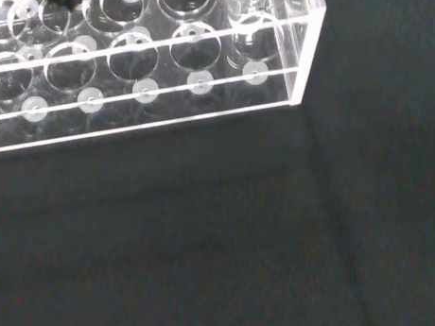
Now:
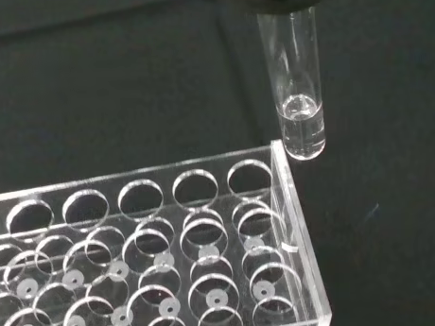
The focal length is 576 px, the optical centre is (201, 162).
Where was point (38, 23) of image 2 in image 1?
out of view
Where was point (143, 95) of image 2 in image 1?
out of view
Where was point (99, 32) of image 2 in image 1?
out of view
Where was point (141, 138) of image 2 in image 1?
out of view
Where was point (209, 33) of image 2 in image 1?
out of view
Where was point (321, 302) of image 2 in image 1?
out of view
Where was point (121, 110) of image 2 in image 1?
out of view
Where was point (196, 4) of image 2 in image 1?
out of view
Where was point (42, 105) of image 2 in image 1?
out of view
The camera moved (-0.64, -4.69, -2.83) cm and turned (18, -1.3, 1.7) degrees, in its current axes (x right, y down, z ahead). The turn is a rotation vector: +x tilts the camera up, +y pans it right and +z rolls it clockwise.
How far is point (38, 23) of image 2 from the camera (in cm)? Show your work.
In image 1: out of view, so can't triangulate
Depth by eye ≈ 42.6 cm
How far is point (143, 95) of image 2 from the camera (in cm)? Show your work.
In image 1: out of view, so can't triangulate
Depth by eye ≈ 37.6 cm
